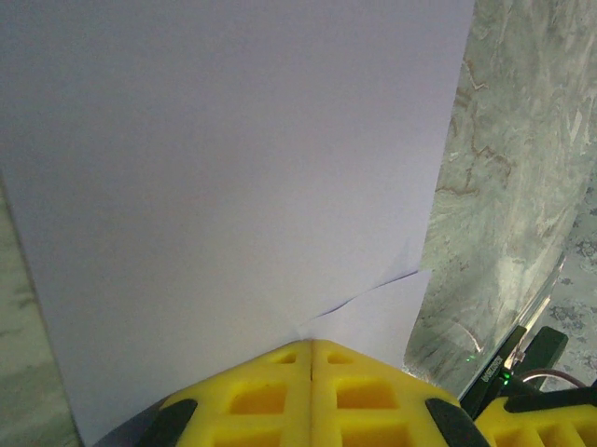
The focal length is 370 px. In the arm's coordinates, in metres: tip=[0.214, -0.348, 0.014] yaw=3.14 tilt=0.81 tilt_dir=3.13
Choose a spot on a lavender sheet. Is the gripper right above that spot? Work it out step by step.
Lavender sheet: at (234, 186)
Going straight down, the gripper lands at: (303, 357)
Error right in the image ≈ -0.016 m
Error up in the image ≈ 0.052 m
Image right, in the arm's axes = (cos(yaw), sin(yaw)) = (cos(3.14), sin(3.14)) = (-1.000, 0.002)
Image up, in the arm's axes = (-sin(yaw), cos(yaw)) = (-0.002, -1.000)
Move = error right × image right + error up × image up = -0.016 × (-1.000, 0.002) + 0.052 × (-0.002, -1.000) = (0.016, -0.052) m
Goal = tip + move = (0.214, -0.348) + (0.016, -0.052) = (0.230, -0.400) m
Distance to move = √(0.016² + (-0.052)²) = 0.054 m
Lined up (within 0.02 m)? 0.054 ≥ 0.02, so no
